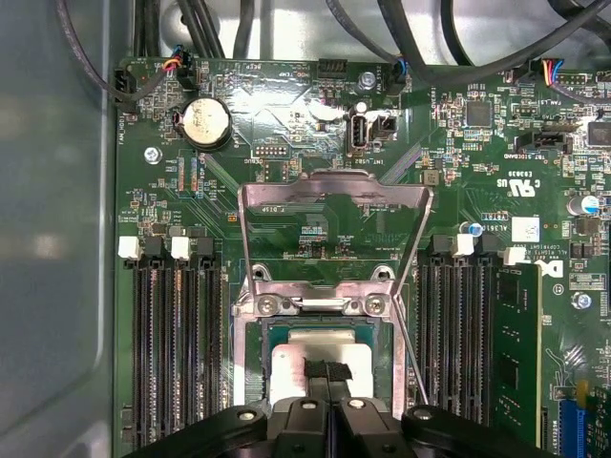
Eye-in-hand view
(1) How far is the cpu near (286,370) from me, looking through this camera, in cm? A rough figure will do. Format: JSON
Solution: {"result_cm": 16}
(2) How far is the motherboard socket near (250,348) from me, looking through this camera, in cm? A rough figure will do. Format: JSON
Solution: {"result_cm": 17}
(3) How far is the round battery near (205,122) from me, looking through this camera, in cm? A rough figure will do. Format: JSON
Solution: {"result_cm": 16}
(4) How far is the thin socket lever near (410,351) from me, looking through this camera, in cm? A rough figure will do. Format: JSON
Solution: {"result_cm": 17}
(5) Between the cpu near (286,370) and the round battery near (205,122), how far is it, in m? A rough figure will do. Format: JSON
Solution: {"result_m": 0.11}
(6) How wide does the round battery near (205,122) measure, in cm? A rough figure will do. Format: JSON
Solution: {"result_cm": 2}
